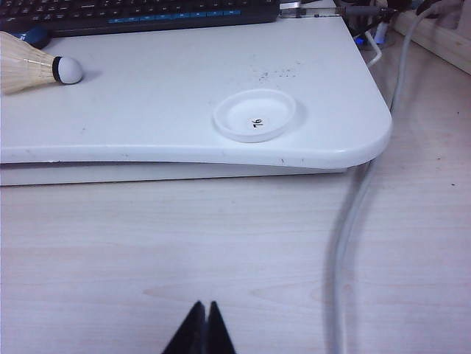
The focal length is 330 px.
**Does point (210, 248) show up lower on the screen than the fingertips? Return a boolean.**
False.

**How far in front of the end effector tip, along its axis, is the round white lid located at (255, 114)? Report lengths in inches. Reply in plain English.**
Projected onto the approach axis, the distance from the fingertips to the round white lid located at (255, 114) comes to 8.0 inches.

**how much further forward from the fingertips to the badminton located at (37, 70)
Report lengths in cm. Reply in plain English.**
Along the tool axis, the badminton located at (37, 70) sits beyond the tool tip by 27.7 centimetres.

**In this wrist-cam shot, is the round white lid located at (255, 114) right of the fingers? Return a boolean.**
True

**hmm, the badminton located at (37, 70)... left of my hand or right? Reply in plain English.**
The badminton located at (37, 70) is positioned to the gripper's left.

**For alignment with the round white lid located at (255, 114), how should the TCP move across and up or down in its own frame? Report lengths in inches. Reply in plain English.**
The sideways and vertical offset from the gripper's axis to the round white lid located at (255, 114) is 0.7 inches to the right and 0.8 inches down.

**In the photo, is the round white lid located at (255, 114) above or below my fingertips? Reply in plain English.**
In the photo, the round white lid located at (255, 114) is above the fingertips.

